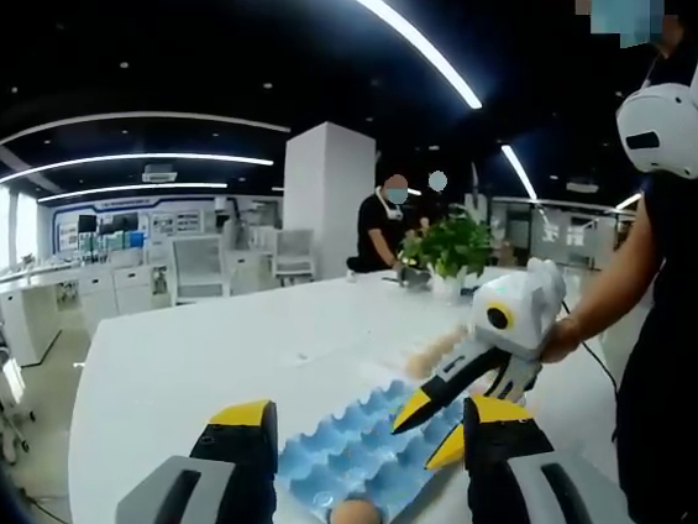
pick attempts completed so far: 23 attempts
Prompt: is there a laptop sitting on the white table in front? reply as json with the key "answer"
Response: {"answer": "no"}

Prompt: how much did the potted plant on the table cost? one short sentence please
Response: i can't tell the plant's price from a photo.

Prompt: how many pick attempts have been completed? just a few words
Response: 23 attempts

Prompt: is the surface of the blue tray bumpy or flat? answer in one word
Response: bumpy

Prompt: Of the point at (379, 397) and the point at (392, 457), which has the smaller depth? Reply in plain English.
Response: From the camera's viewpoint, the closer of the point at (379, 397) and the point at (392, 457) is the point at (392, 457).

